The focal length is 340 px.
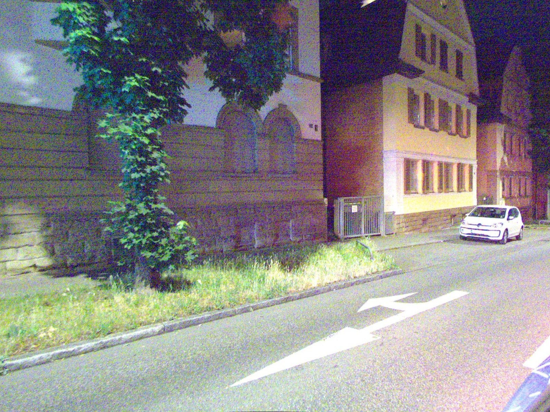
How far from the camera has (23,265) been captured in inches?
239

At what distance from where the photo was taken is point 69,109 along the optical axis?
6602 mm

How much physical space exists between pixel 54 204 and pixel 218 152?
151 inches

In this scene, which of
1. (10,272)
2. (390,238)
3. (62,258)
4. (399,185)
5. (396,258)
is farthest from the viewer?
(399,185)

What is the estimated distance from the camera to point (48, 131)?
6.36 m

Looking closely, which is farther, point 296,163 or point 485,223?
point 485,223

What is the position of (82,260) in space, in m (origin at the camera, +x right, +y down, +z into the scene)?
(-3.82, 1.04, 6.72)

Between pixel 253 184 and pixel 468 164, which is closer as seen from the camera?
pixel 253 184

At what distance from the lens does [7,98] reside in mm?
5968

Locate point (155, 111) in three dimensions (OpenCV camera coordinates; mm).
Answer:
(-1695, -1295, 4789)

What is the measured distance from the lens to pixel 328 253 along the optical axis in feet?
26.0

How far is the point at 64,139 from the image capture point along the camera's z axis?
649 centimetres

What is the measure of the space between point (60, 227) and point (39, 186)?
2.72 feet

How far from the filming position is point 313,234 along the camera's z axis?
1107 centimetres

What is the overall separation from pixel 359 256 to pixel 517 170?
24026 mm

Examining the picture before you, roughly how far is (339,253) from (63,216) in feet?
18.8

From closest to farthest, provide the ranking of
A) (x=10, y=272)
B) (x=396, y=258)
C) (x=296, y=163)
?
(x=10, y=272), (x=396, y=258), (x=296, y=163)

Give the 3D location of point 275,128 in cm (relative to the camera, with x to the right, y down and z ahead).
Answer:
(3, -227, 1031)

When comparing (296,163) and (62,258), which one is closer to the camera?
(62,258)

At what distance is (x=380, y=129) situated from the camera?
15.2 meters

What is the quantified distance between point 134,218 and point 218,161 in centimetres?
425

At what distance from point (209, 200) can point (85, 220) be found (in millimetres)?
2898

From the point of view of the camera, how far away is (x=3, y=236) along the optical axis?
19.4 ft
